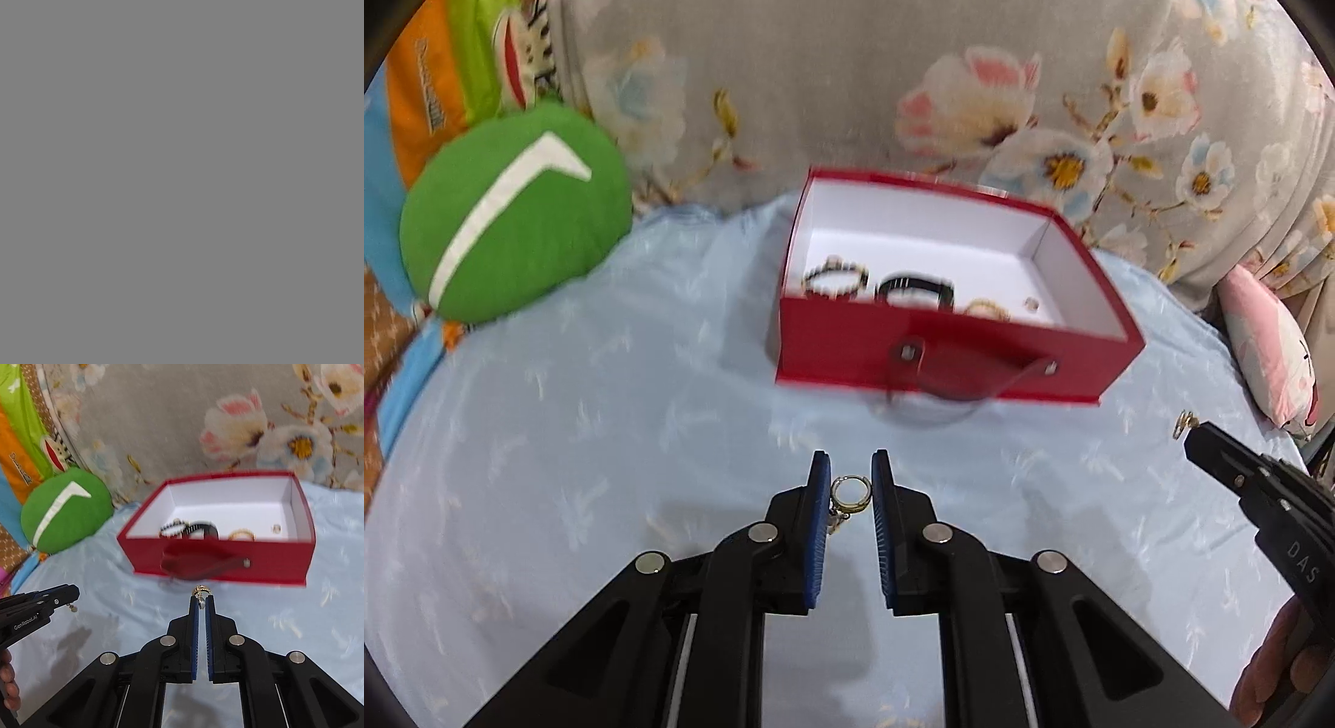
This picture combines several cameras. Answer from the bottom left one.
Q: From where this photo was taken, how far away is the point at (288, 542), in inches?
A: The depth is 8.7in.
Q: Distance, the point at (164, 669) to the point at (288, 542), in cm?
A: About 21.8cm.
